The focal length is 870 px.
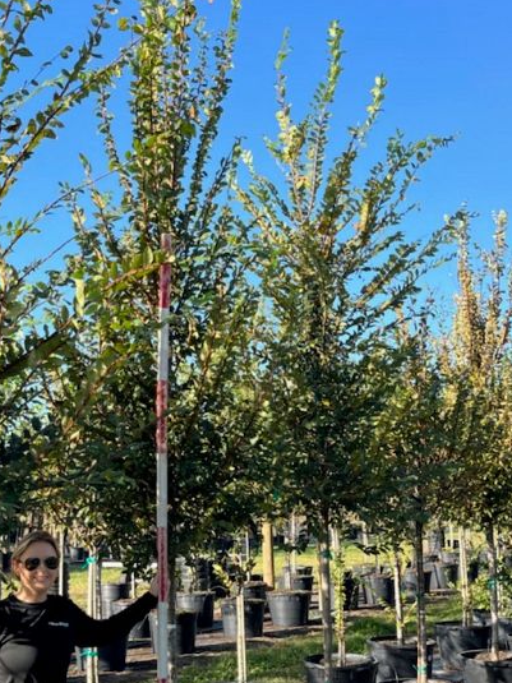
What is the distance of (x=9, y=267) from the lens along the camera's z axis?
348cm

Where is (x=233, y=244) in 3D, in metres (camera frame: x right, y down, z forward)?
(-0.15, -0.59, 5.37)

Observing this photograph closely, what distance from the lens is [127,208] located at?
17.2 feet

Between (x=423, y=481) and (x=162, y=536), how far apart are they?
11.4 ft

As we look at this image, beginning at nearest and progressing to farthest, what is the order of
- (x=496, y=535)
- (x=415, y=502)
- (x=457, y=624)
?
(x=415, y=502)
(x=496, y=535)
(x=457, y=624)

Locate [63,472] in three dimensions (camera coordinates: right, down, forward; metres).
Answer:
(-0.86, 0.58, 3.80)

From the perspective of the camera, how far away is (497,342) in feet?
35.8

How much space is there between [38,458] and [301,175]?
4.28 metres

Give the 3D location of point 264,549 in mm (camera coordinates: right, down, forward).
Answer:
(212, 5096, 21242)

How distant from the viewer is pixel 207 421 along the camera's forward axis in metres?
5.38

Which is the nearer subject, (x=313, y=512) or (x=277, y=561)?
(x=313, y=512)

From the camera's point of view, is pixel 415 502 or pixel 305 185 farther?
pixel 415 502

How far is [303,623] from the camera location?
59.6 feet

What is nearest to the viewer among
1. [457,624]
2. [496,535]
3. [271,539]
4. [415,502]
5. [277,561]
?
[415,502]

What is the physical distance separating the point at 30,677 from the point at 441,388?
18.2 feet

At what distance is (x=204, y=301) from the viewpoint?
446 centimetres

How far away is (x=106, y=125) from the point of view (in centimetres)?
555

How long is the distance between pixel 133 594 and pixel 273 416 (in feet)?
58.0

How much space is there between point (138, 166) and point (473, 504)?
22.3 ft

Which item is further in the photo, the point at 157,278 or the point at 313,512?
the point at 313,512

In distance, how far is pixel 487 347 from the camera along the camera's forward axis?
1083cm

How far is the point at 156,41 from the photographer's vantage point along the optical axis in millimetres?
4358

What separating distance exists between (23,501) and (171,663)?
10.1 ft
